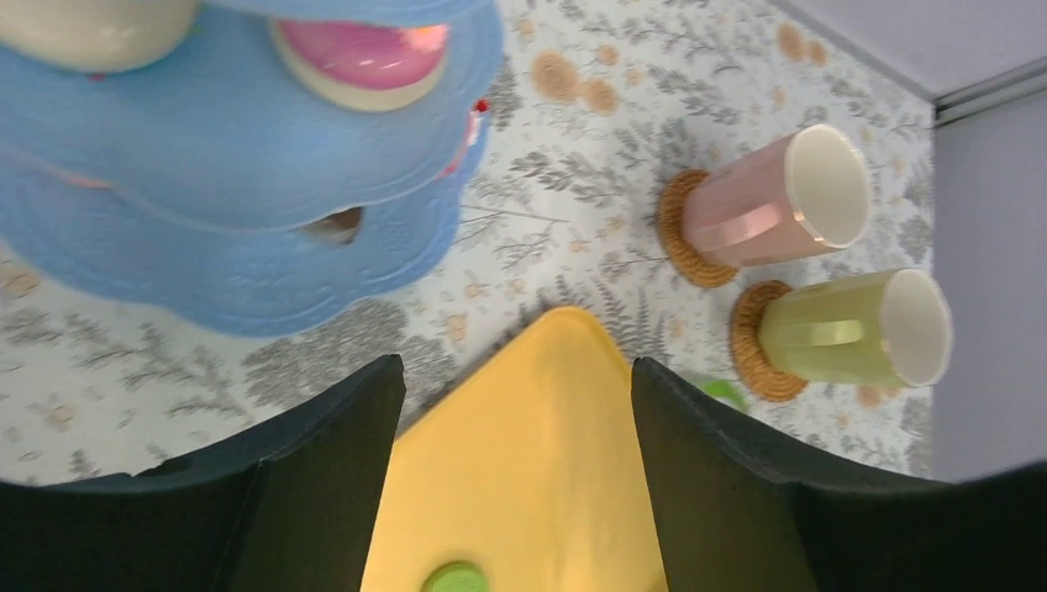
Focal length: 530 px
With image x growing to the right, if the target is the pink pastry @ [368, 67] and the gripper is at the pink mug, is the error (target x minus gripper x) negative or positive? negative
If the photo is cropped starting at the upper edge, would the pink pastry be removed before the pink mug? yes
If the camera image is displayed rotated a half-turn, which side, right or left, would the pink mug be on relative to the pink pastry? left
Considering only the pink mug and the pink pastry, is the pink mug in the foreground or the background? the background
